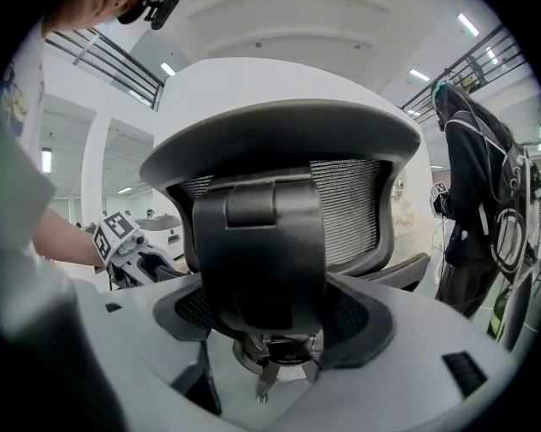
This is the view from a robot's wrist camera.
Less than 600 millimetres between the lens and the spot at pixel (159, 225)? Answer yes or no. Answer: no
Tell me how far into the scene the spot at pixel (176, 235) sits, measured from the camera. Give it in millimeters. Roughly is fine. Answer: 1098 millimetres
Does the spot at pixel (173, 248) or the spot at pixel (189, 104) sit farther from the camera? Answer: the spot at pixel (189, 104)
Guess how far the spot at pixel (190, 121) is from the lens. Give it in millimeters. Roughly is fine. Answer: 1209 millimetres
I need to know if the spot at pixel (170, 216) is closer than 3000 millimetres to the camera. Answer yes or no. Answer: yes
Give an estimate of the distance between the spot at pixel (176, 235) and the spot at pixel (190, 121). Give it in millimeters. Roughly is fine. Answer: 1352 millimetres
